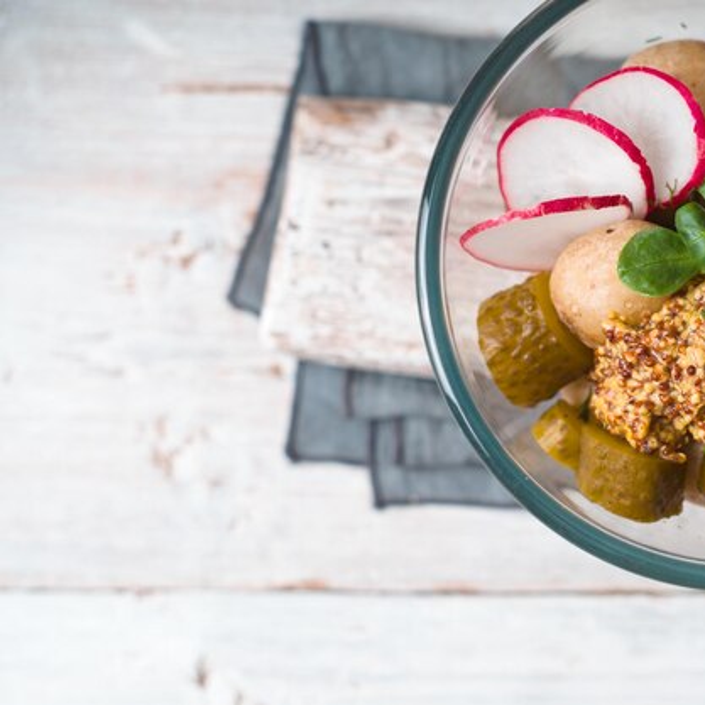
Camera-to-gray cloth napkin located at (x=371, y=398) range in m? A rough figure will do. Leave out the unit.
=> 0.49
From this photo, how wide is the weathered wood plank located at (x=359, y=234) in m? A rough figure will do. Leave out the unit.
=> 0.08
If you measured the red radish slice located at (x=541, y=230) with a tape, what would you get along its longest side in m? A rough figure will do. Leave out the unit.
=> 0.04
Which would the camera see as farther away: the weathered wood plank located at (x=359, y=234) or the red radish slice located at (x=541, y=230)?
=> weathered wood plank
